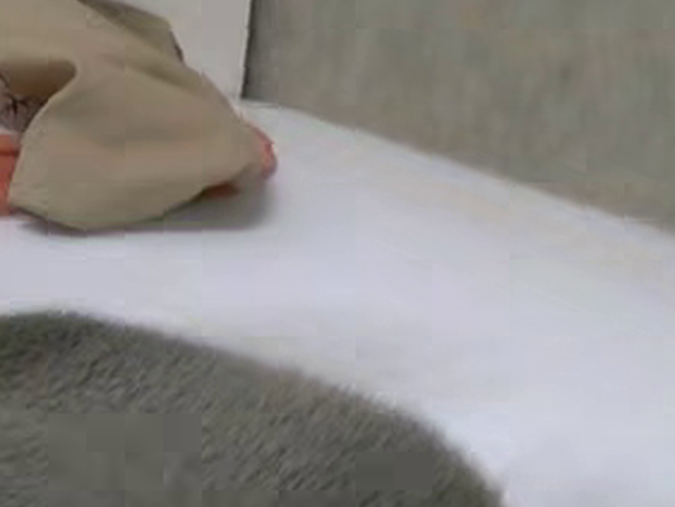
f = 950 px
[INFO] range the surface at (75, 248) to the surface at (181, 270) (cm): 6
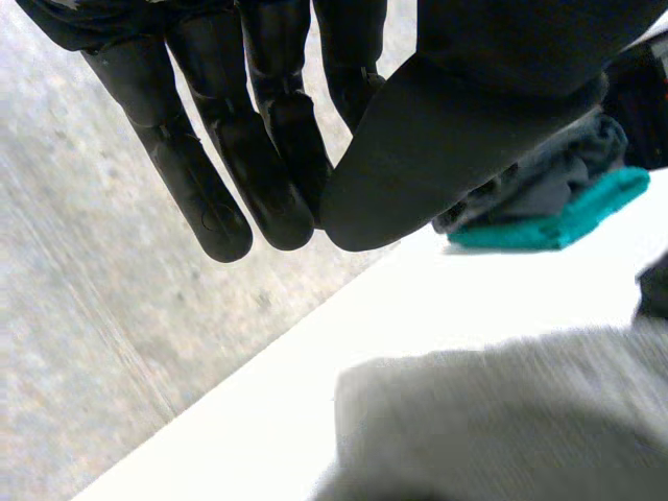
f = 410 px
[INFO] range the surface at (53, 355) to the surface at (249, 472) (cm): 32
